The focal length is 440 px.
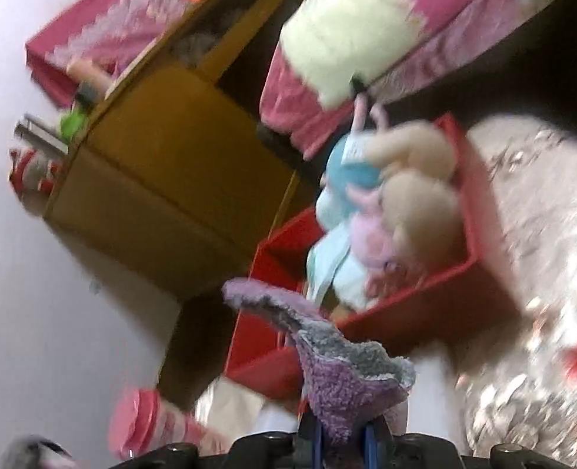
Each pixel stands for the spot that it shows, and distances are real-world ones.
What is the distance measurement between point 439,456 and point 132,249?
1188 mm

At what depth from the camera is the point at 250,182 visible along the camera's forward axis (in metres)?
1.08

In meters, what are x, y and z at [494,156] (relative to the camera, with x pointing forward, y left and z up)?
(0.398, -0.200, 0.084)

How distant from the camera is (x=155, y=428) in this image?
374 mm

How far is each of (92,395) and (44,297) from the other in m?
0.30

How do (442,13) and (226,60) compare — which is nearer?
(442,13)

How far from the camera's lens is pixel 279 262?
55.2 centimetres

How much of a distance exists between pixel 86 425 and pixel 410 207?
112.8 centimetres

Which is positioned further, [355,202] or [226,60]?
[226,60]

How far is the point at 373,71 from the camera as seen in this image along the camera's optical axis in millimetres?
496

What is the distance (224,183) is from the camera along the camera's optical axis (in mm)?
1033

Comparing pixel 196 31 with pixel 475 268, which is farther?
pixel 196 31

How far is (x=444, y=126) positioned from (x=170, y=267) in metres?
0.96

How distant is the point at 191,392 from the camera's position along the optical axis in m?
1.25

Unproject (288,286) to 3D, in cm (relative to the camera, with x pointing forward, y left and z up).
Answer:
(54.4, 0.0, -6.5)

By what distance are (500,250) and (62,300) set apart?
1159mm

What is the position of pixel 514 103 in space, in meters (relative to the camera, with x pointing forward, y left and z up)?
(0.448, -0.254, 0.164)

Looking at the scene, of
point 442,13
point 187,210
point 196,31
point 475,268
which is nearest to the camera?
point 475,268

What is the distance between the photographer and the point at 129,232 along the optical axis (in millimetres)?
1090

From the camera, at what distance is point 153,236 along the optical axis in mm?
1075

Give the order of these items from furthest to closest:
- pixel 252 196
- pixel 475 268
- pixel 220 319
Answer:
pixel 220 319
pixel 252 196
pixel 475 268

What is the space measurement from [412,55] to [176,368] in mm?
1105

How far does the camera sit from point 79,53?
1.26 m
